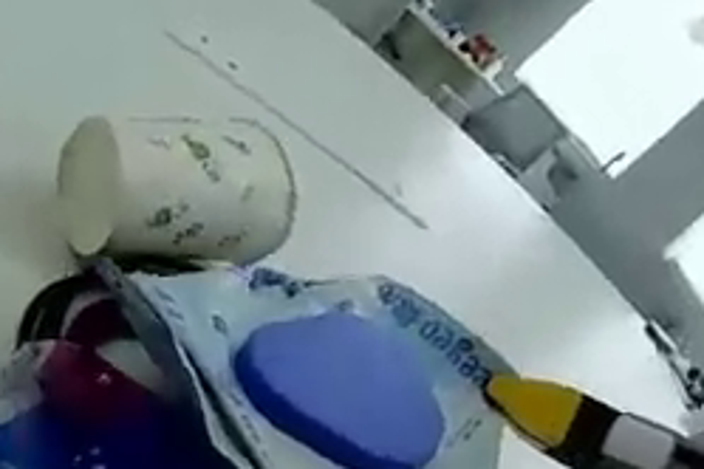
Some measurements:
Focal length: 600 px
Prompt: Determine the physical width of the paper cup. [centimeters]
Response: Around 5.3cm, I'd say.

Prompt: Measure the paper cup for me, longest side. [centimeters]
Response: I make the paper cup about 9.7cm.

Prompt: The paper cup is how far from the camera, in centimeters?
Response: Approximately 20.6cm.

